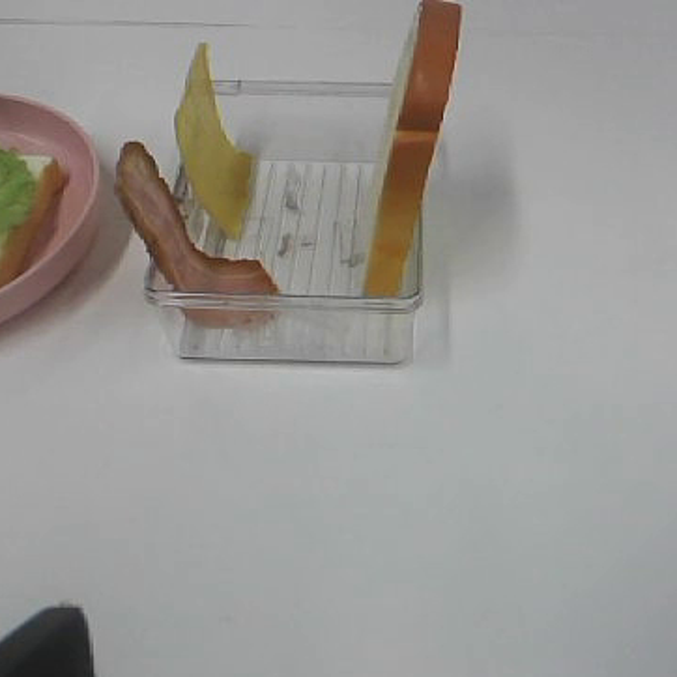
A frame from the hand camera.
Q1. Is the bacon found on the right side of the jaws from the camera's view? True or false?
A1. False

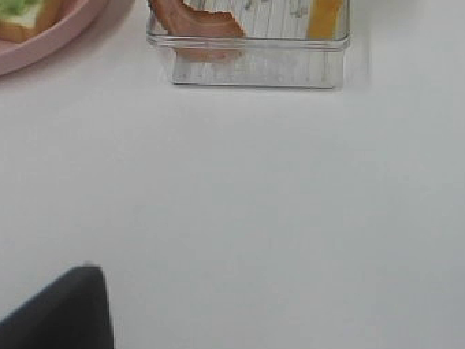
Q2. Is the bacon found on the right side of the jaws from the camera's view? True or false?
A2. False

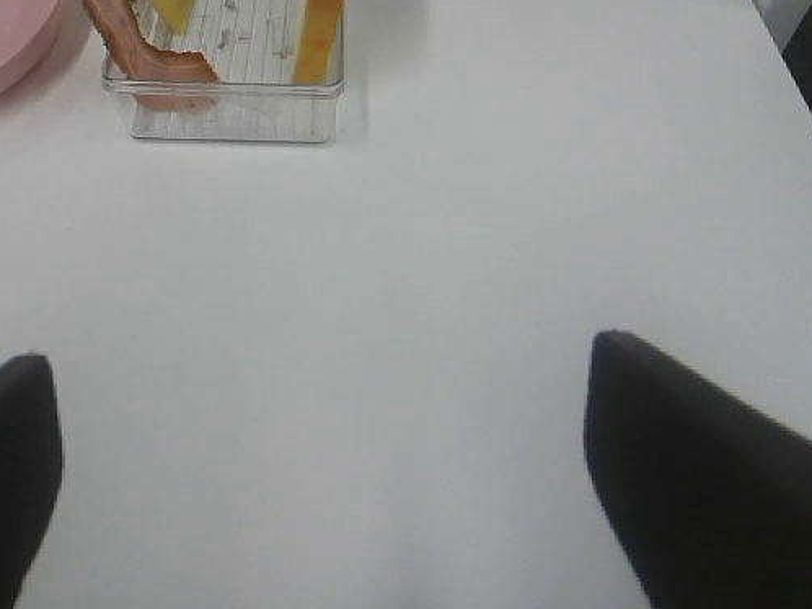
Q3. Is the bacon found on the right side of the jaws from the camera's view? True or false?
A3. False

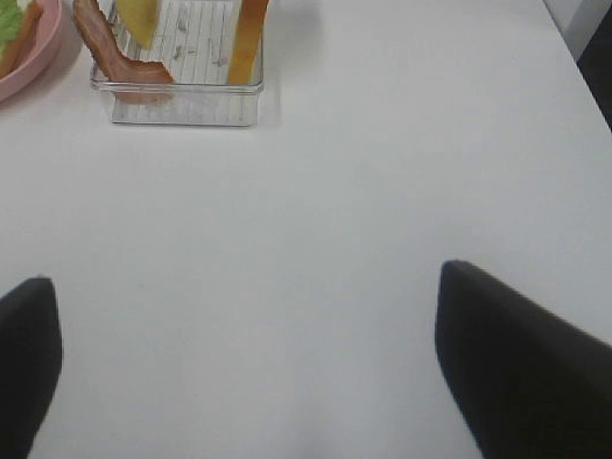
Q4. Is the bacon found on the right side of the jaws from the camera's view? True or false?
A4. False

